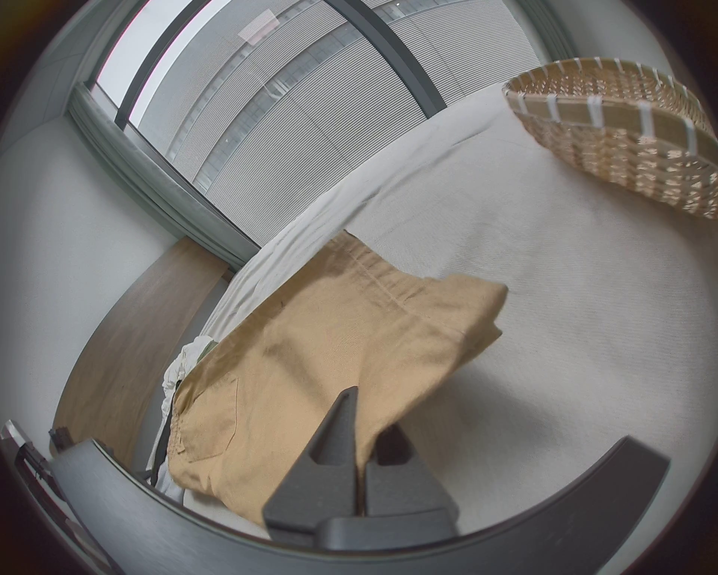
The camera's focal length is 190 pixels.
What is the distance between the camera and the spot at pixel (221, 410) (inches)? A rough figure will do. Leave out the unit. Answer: 7
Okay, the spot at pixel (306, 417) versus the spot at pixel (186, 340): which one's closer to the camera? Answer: spot at pixel (306, 417)
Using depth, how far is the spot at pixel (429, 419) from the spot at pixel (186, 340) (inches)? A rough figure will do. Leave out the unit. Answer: 47
